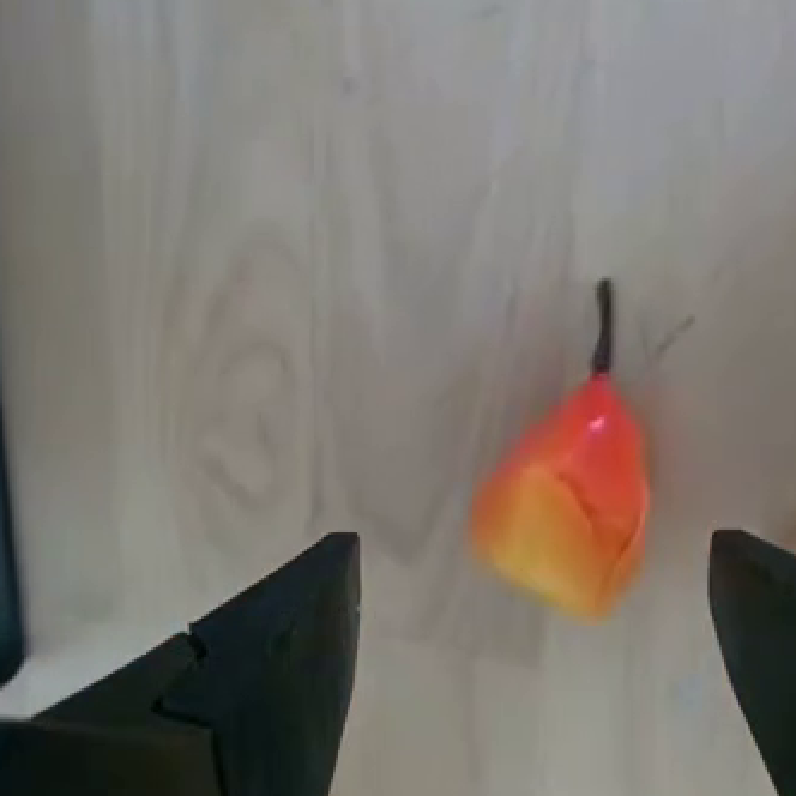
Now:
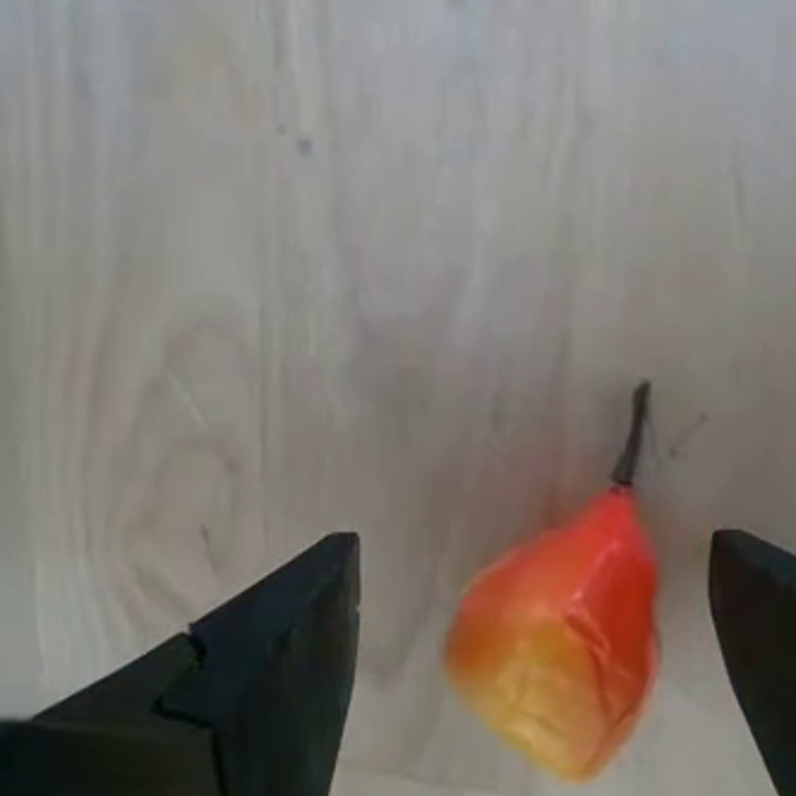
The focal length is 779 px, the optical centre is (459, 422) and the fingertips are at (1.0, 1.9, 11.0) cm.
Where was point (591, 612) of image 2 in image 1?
[584, 481]
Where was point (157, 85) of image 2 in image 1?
[228, 45]
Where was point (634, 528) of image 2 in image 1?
[616, 406]
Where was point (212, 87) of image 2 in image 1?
[274, 41]
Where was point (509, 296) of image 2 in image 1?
[520, 212]
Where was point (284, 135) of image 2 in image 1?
[332, 78]
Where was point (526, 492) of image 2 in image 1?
[533, 381]
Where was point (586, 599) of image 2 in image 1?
[581, 470]
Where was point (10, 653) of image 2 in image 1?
[97, 538]
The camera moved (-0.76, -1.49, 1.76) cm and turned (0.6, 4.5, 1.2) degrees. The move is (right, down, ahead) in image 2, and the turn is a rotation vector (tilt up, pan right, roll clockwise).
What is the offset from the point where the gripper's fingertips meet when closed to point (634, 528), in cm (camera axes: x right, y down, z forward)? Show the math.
In image 1: (616, 406)
Lens distortion: small
Corrected for the turn = (616, 406) rotated by (-0.6, -4.5, -1.2) degrees = (553, 412)
Disparity in y = 412 - 528 = -116 px
Pixels from centre = 412 - 422 = -10 px
Depth = (focal length * move down - pixels from centre * move ahead) / disparity = (779 * (-1.49) - (-10) * 1.76) / (-116) = (-1160.71 - (-17.6)) / (-116) = -1143.11 / (-116) = 9.9 cm
Right of the camera = (x - centre x) * depth / focal length = (634 - 459) * 9.9 / 779 = 2.2 cm
Down from the camera = (y - centre y) * depth / focal length = (528 - 422) * 9.9 / 779 = 1.3 cm
Offset = (right, down, depth) - fingertips = (2.2, 1.3, 9.9) - (1.0, 1.9, 11.0) = (1.2, -0.6, -1.1) cm
Is that point where the fingertips would close? yes
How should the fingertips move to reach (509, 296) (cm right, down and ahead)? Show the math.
In image 1: (520, 212)
Lens distortion: small
Corrected for the turn = (520, 212) rotated by (-0.6, -4.5, -1.2) degrees = (454, 221)
Disparity in y = 221 - 296 = -75 px
Pixels from centre = 221 - 422 = -201 px
Depth = (focal length * move down - pixels from centre * move ahead) / disparity = (779 * (-1.49) - (-201) * 1.76) / (-75) = (-1160.71 - (-353.76)) / (-75) = -806.95 / (-75) = 10.8 cm
Right of the camera = (x - centre x) * depth / focal length = (509 - 459) * 10.8 / 779 = 0.7 cm
Down from the camera = (y - centre y) * depth / focal length = (296 - 422) * 10.8 / 779 = -1.7 cm
Offset = (right, down, depth) - fingertips = (0.7, -1.7, 10.8) - (1.0, 1.9, 11.0) = (-0.3, -3.6, -0.2) cm
Is that point where the fingertips would close? no
